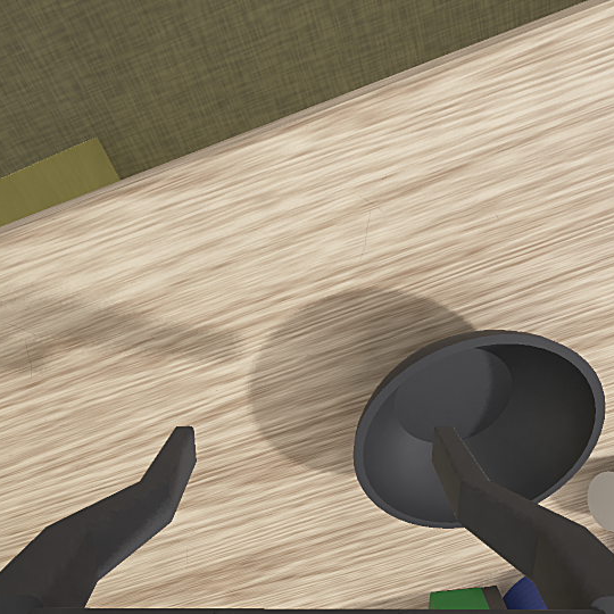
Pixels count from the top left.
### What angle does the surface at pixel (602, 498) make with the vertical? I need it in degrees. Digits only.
0

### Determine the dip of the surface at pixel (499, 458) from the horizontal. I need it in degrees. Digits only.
50

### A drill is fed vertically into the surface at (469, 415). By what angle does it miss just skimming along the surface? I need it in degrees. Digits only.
90

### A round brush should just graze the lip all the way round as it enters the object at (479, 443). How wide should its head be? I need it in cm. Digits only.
10.0

